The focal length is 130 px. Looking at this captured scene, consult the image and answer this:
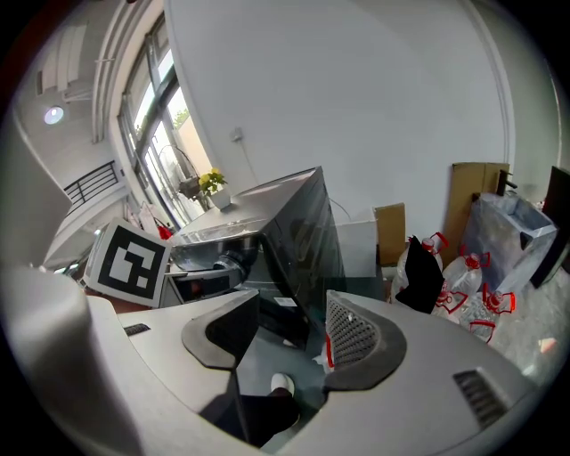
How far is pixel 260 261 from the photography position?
20.1 centimetres

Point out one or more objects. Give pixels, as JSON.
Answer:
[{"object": "white shoe", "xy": [279, 383]}]

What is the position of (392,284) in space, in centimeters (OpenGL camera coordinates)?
(66.6, -38.0, -71.8)

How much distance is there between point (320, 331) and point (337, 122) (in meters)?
0.95

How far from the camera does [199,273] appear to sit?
136 mm

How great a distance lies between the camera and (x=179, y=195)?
2.02m

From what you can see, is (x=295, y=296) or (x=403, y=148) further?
(x=403, y=148)

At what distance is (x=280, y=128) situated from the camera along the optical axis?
0.74m

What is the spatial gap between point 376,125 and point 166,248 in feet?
3.09

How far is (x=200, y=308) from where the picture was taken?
0.216 ft

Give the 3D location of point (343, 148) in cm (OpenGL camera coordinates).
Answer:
(30.9, 46.2, -69.6)

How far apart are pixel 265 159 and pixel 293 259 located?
865 mm

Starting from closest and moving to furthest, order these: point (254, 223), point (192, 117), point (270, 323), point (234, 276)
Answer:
point (234, 276)
point (254, 223)
point (270, 323)
point (192, 117)

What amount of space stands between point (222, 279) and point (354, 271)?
949 millimetres

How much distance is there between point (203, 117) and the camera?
2.658 feet

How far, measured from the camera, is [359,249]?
2.578ft

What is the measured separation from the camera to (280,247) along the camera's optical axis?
0.20m

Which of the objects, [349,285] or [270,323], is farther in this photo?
[349,285]
